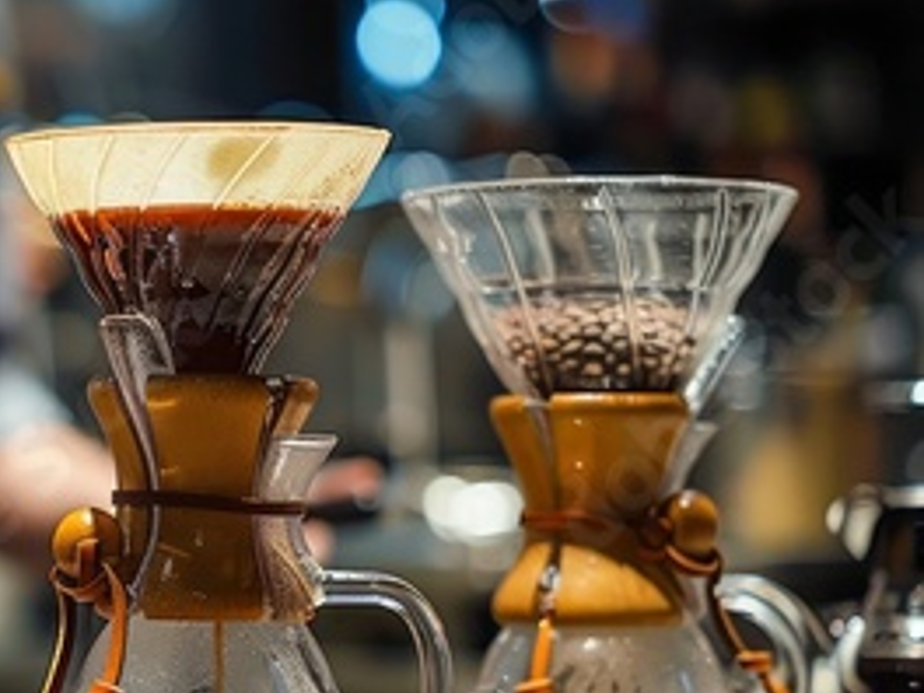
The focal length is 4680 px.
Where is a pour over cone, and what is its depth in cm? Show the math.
Location: (600, 274)
Opposite edges: (439, 271), (750, 278)
Size in pixels = √((750 − 439)² + (278 − 271)²) = 311 px
Physical size ≈ 12.8 cm
Depth = focal length × physical size ÷ size in pixels = 4680 × 12.8 ÷ 311 = 192.6 cm
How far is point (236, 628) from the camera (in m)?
1.742
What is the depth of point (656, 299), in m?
1.927
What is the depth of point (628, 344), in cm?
192.7
